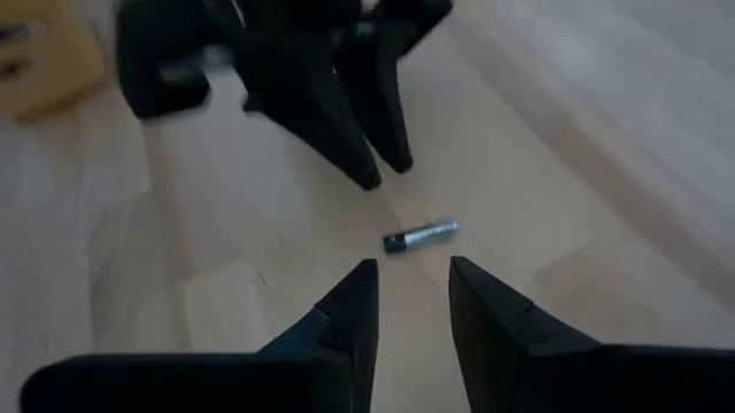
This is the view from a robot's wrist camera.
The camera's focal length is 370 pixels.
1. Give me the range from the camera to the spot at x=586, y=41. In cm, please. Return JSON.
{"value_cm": 29.2}
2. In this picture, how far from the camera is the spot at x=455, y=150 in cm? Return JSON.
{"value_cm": 24.9}
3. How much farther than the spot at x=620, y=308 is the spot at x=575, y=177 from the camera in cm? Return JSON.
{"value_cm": 4.2}
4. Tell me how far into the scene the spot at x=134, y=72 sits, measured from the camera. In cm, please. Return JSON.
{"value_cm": 14.5}
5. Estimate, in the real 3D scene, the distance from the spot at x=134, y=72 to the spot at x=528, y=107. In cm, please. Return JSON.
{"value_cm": 23.6}
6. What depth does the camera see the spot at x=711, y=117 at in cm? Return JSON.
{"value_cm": 24.4}
